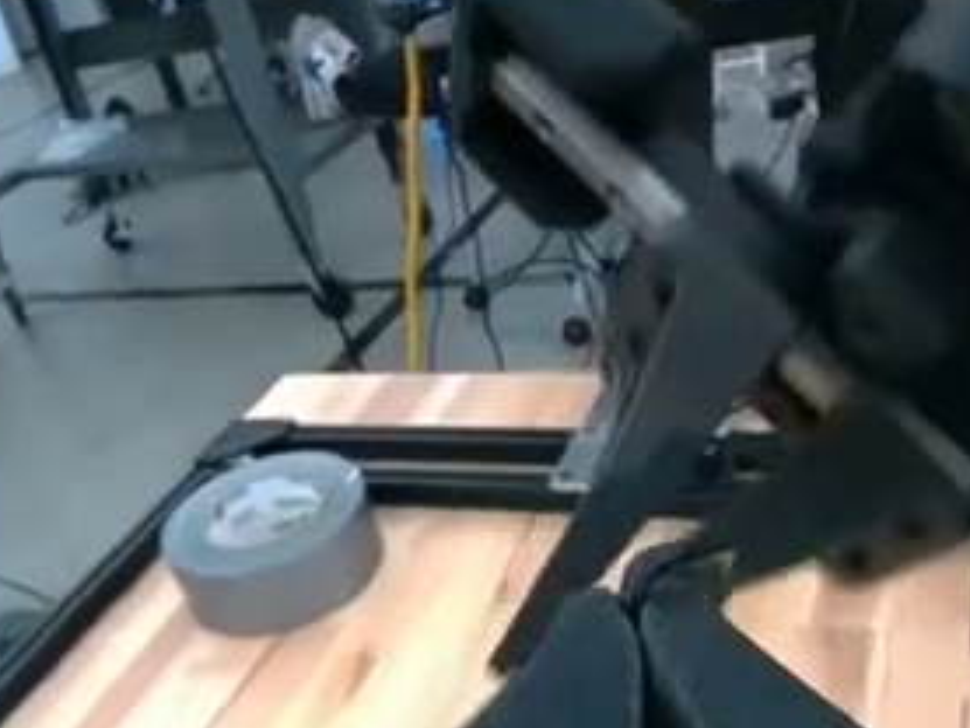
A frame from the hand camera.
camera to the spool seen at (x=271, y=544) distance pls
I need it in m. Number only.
0.710

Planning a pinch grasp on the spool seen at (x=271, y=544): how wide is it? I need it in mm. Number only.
126

